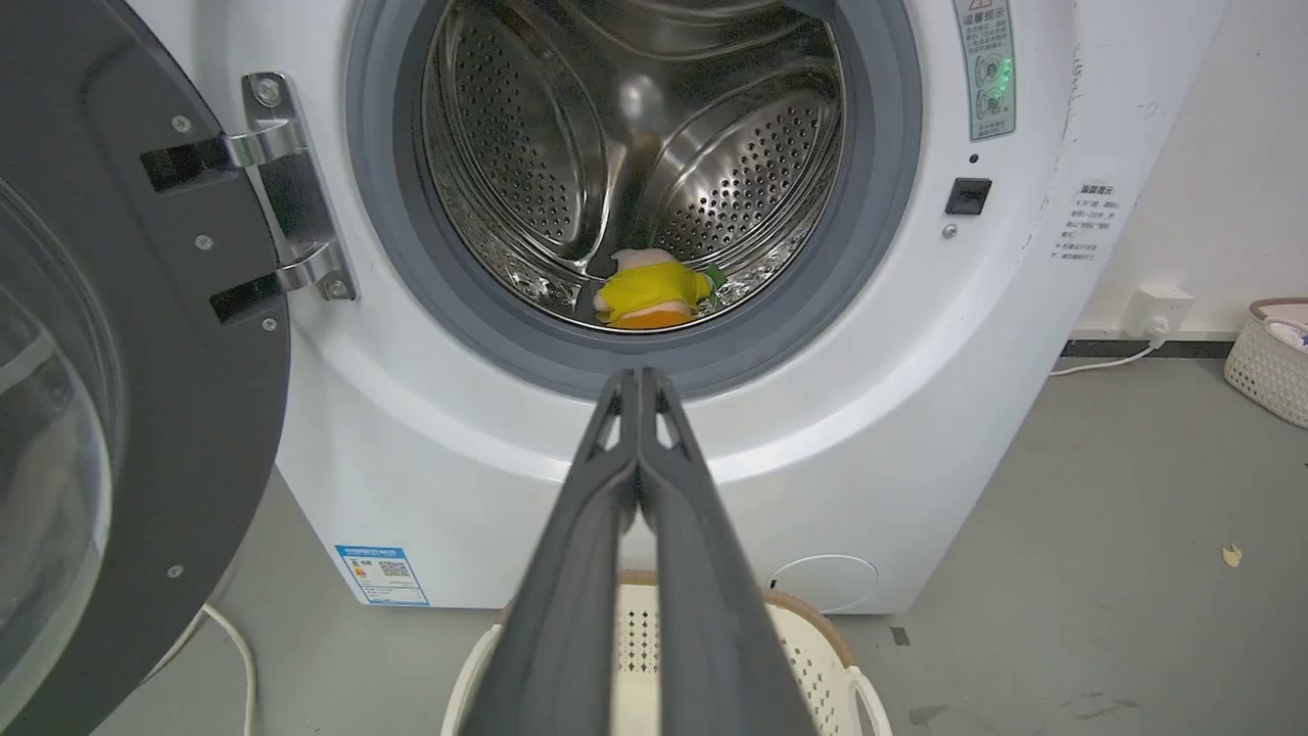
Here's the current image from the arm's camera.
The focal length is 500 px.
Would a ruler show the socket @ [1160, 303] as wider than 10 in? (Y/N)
N
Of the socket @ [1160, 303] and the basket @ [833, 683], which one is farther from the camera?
The socket is more distant.
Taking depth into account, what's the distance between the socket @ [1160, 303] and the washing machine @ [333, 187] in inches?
Best guess: 51.0 in.
